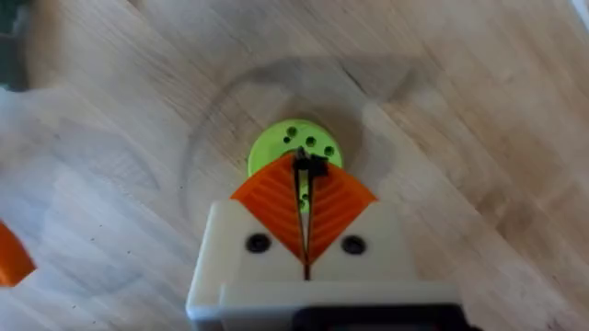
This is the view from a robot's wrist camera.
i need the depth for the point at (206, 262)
The range from the camera to the point at (206, 262) is 12.5 cm.

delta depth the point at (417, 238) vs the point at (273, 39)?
Subtracting the depth of the point at (273, 39) from that of the point at (417, 238) gives 4.7 cm.

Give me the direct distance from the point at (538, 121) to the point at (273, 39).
The direct distance between the point at (538, 121) and the point at (273, 39) works out to 27.6 cm.

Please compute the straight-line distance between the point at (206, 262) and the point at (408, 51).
The actual distance between the point at (206, 262) and the point at (408, 51) is close to 27.6 cm.

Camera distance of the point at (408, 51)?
Measured from the camera, the point at (408, 51) is 31.8 cm away.

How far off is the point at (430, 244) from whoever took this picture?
The z-distance from the camera to the point at (430, 244) is 35.8 cm.

